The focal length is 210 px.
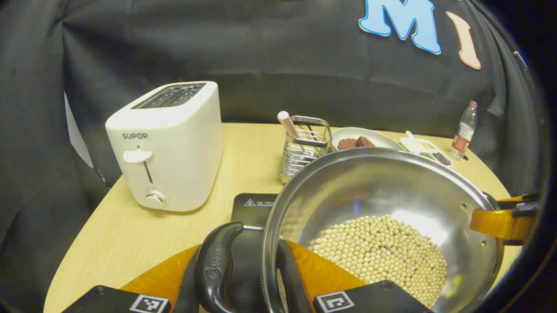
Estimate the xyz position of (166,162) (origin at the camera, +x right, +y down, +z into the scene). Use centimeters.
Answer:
(-13.3, 0.8, 21.8)

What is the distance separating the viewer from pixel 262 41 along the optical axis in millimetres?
464

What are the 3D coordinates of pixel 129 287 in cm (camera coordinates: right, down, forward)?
(-6.5, 7.1, 5.8)

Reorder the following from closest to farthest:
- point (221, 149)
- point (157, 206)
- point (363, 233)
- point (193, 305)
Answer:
point (193, 305) < point (363, 233) < point (157, 206) < point (221, 149)

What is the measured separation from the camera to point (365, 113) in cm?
62.5

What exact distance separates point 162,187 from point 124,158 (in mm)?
72

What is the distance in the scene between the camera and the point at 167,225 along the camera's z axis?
0.26 m

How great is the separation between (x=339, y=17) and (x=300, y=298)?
25.77 inches

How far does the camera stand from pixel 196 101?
0.801 ft

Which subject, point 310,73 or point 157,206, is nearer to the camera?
point 157,206

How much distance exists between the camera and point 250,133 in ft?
1.81

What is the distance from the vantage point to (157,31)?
387 mm

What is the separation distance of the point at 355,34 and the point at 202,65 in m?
0.45

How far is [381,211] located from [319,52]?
479 mm

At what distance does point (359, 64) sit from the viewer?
523mm

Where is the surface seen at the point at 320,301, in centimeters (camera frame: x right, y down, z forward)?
(2.1, 6.5, 6.2)

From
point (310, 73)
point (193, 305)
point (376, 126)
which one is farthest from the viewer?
point (376, 126)

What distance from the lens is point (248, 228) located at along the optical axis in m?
0.22

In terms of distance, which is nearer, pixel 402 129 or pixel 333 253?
pixel 333 253

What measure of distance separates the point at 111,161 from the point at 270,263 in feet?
2.62

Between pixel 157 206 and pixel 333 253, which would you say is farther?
pixel 157 206

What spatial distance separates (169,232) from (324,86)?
1.828 ft

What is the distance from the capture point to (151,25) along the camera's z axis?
0.37m
